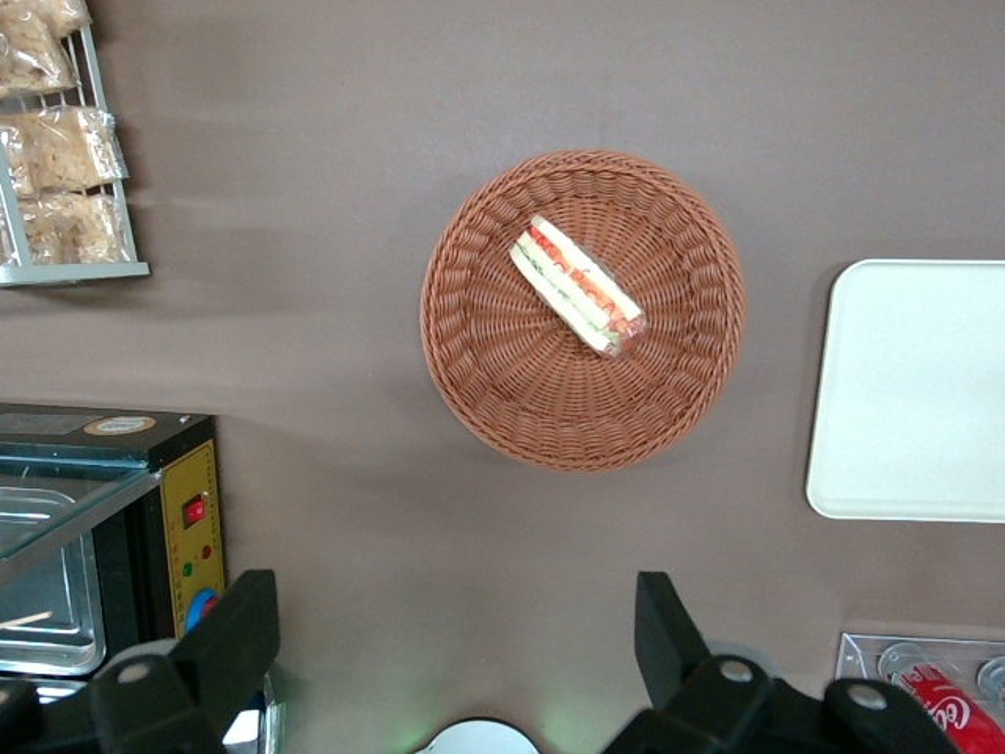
How wide is the sandwich near [577, 286] where the fingers would close on it? 5.1cm
Is the sandwich near [577, 286] or is the basket near [503, 377] the farther one from the camera? the basket
What's the distance between the sandwich near [577, 286] and the tray near [919, 395]? 38.1cm
